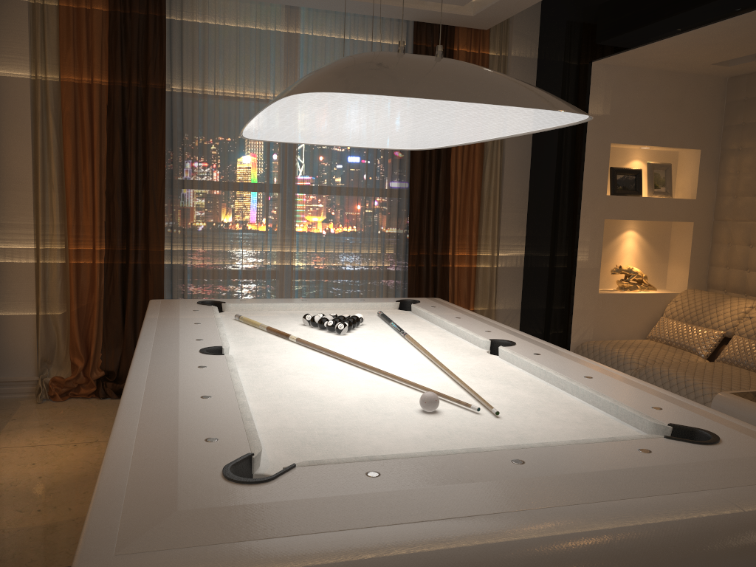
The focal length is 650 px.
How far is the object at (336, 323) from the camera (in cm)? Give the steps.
Endpoints: (302, 320), (363, 321)
Actual size ~ 28.0 cm
Size in pixels = sqrt((363 - 302)**2 + (321 - 320)**2) = 61 px
Distance from the camera = focal length * actual size / size in pixels = 650 * 28.0 / 61 = 298.4 cm
